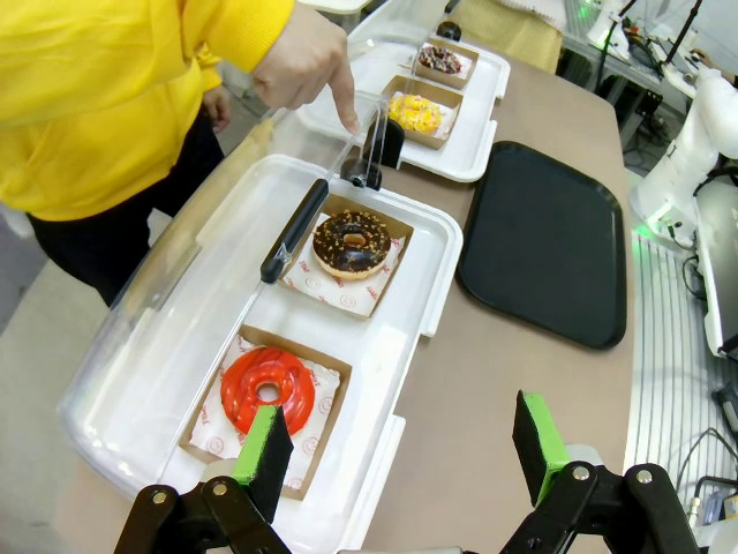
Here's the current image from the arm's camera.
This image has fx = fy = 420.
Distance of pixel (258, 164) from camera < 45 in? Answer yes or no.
Yes
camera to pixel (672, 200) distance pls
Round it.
30 in
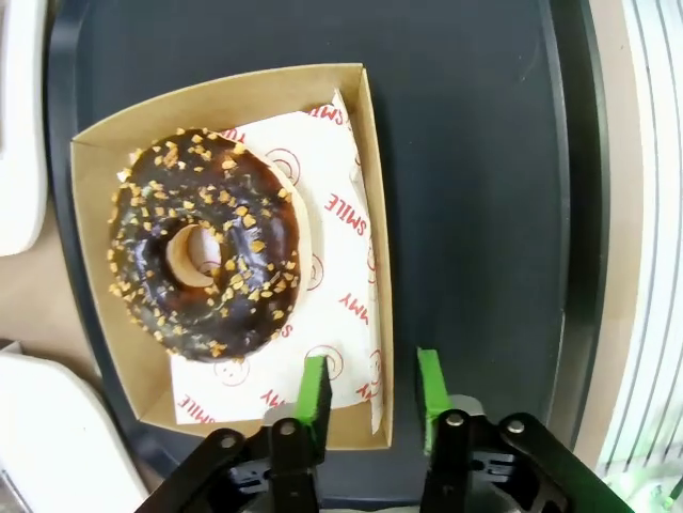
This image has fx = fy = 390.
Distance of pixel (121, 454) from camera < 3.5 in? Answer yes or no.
No
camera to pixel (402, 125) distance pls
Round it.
6 in
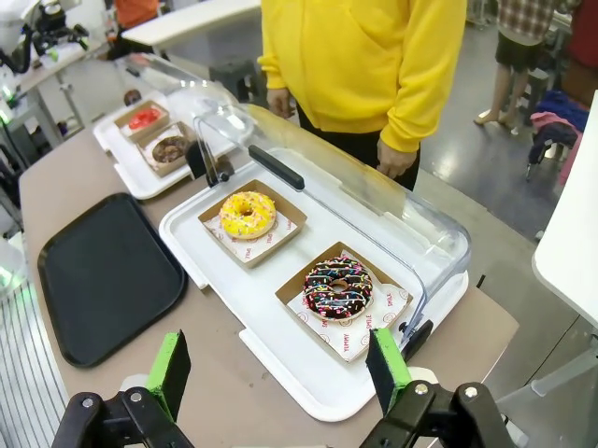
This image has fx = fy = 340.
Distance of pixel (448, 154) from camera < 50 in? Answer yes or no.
No
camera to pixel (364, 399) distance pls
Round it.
14 in
